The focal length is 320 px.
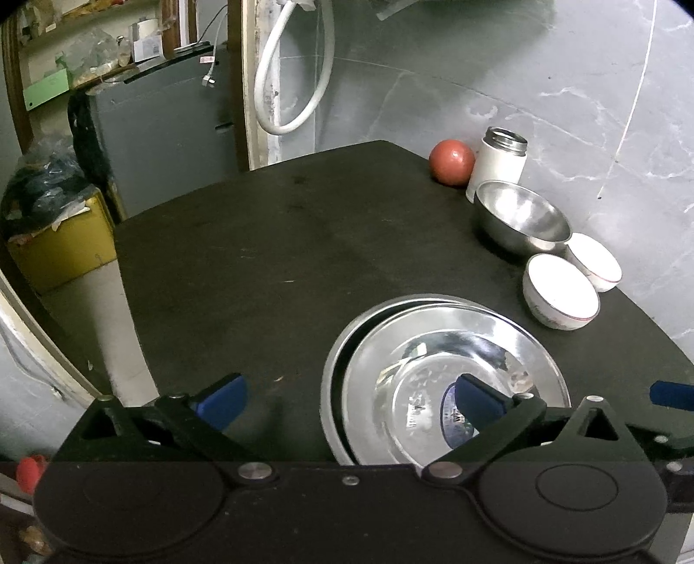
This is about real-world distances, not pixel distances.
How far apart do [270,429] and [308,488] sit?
15.9 centimetres

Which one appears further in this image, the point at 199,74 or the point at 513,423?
the point at 199,74

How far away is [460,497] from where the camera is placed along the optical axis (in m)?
0.05

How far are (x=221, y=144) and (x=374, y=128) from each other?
0.62 meters

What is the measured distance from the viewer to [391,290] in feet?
0.95

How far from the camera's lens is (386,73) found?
0.47m

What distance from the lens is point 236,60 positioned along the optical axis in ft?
1.81

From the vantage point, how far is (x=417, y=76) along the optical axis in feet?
1.41

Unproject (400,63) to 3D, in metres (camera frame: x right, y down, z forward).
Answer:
(0.082, -0.399, 0.436)

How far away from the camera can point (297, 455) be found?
18.7cm

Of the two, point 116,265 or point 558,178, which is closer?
point 558,178

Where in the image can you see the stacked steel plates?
(451, 373)

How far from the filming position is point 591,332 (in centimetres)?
27.2

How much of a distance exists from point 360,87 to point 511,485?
65.7cm

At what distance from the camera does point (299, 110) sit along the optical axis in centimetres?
63.9

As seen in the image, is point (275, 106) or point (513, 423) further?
point (275, 106)

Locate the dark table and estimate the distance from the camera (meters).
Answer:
(269, 243), 0.320 meters

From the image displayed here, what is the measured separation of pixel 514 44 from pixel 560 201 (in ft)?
0.73

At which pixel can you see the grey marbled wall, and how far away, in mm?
(564, 87), 271 mm

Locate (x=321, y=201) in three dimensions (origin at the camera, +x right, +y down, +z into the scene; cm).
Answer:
(-3.6, -11.8, 37.9)
